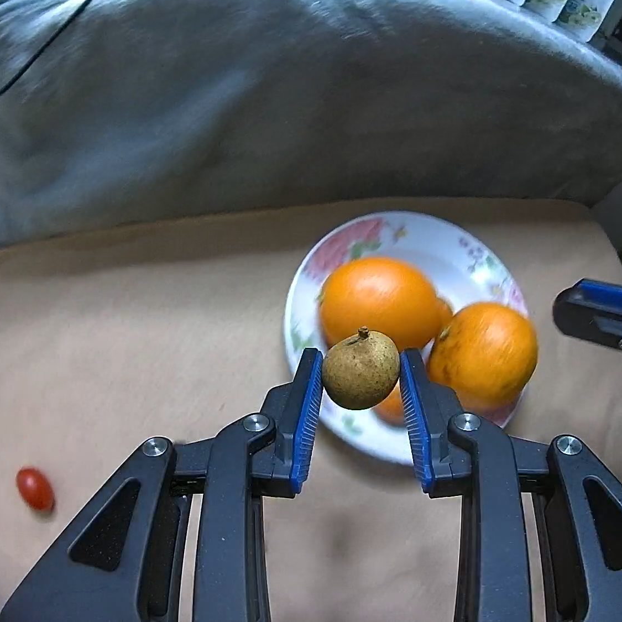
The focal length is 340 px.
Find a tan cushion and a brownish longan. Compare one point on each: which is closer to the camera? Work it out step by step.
Tan cushion: pixel (119, 345), depth: about 19.1 cm
Brownish longan: pixel (360, 369), depth: about 10.9 cm
Depths: 10.9 < 19.1
Closer: brownish longan
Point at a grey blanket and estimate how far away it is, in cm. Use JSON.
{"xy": [286, 86], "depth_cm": 16.1}
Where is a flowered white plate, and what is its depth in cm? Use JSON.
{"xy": [439, 246], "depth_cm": 26.7}
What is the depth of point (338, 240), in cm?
24.1
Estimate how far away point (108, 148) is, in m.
0.15
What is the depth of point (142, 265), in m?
0.22
